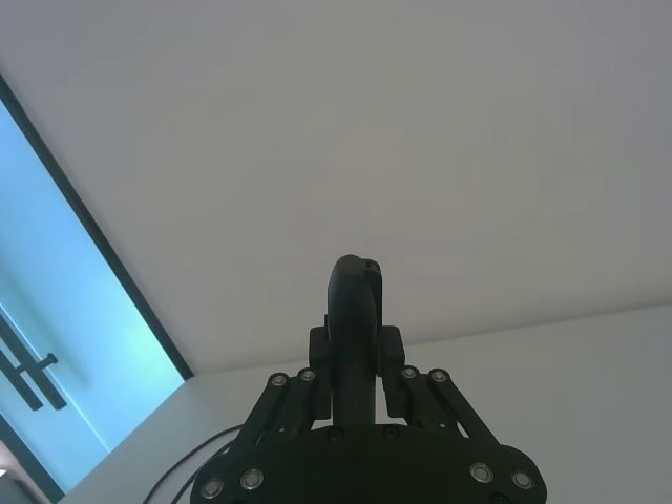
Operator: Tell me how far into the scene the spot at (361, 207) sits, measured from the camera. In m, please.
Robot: It's 0.579 metres away.
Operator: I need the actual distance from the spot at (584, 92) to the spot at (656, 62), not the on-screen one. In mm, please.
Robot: It comes to 60 millimetres.
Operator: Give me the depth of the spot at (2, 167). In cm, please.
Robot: About 108.6 centimetres from the camera.
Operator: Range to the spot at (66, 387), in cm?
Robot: About 152.9 centimetres.
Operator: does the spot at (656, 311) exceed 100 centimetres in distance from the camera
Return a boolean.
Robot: false
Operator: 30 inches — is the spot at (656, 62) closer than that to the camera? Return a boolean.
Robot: true
